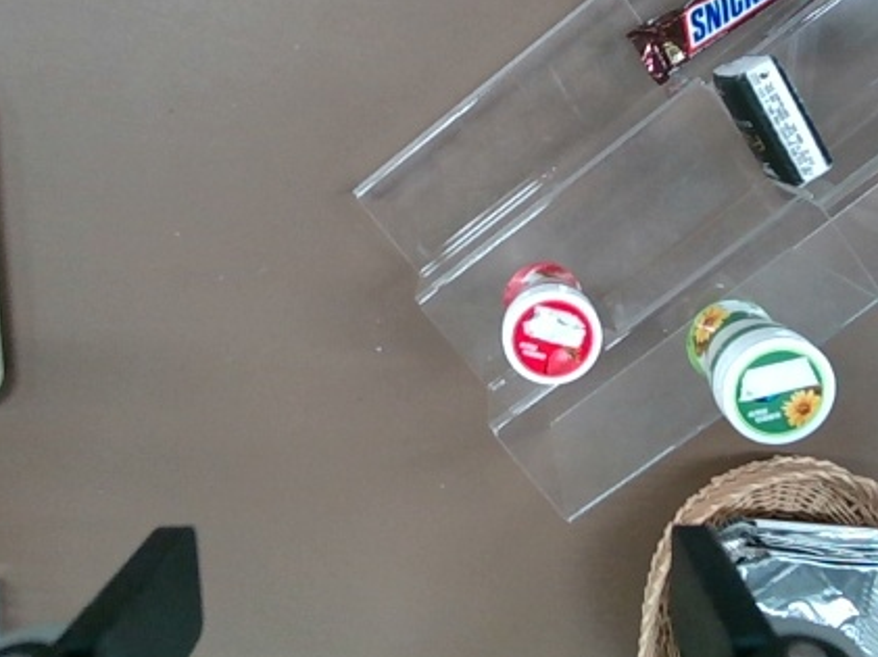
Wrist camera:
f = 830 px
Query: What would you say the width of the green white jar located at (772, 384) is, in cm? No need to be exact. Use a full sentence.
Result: The real-world width of the green white jar located at (772, 384) is close to 5 centimetres.
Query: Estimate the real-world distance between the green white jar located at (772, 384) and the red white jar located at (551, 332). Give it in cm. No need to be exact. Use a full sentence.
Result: The actual distance between the green white jar located at (772, 384) and the red white jar located at (551, 332) is close to 10 centimetres.
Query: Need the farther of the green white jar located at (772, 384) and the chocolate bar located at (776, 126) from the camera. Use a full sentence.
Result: Of the pair the green white jar located at (772, 384) and the chocolate bar located at (776, 126), the one farther out is the chocolate bar.
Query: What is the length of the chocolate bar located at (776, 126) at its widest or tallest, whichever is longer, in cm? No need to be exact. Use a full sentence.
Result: Measured along its longest side, the chocolate bar located at (776, 126) is about 8 centimetres.
